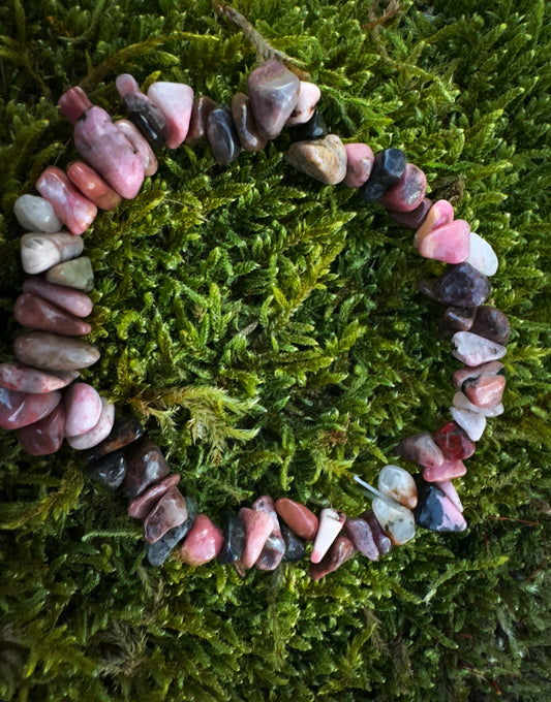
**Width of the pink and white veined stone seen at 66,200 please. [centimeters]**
It measures about 0.5 cm.

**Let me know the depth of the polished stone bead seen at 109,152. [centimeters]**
12.7 cm, roughly.

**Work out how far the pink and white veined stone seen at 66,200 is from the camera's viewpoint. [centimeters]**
It's 12.7 cm away.

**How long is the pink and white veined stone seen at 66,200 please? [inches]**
About 0.4 in.

